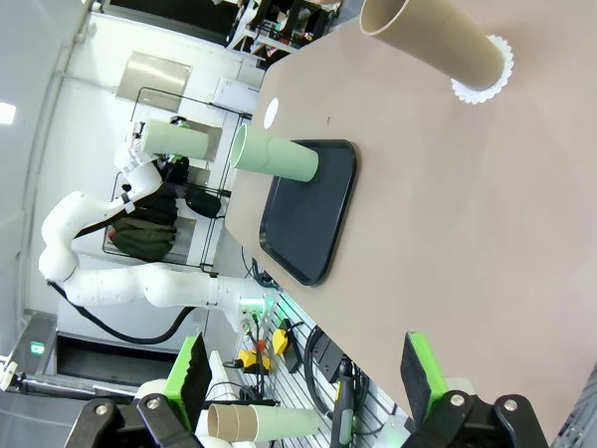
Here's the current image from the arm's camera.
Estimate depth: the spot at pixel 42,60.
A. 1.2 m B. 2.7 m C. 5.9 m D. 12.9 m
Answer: B. 2.7 m
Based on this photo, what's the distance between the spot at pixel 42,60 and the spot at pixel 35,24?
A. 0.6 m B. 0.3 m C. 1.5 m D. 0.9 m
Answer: A. 0.6 m
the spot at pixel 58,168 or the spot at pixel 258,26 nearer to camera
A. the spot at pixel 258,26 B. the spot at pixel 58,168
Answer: A. the spot at pixel 258,26
